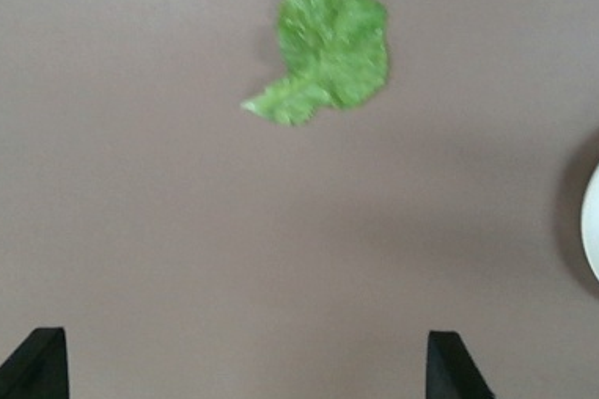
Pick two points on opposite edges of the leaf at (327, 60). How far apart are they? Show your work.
Actual size ≈ 11.4 cm
Edge pixels: (279, 41), (384, 83)
Size in the image = sqrt((384 - 279)^2 + (83 - 41)^2) = 113 px
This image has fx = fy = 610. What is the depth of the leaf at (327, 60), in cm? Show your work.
Distance = focal length * actual size / size in the image = 610 * 11.4 / 113 = 61.5 cm
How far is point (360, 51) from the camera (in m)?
0.612
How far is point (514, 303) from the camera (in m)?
0.655
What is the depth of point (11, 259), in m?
0.680
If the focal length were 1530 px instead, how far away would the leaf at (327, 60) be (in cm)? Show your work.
Distance = focal length * actual size / size in the image = 1530 * 11.4 / 113 = 154.4 cm
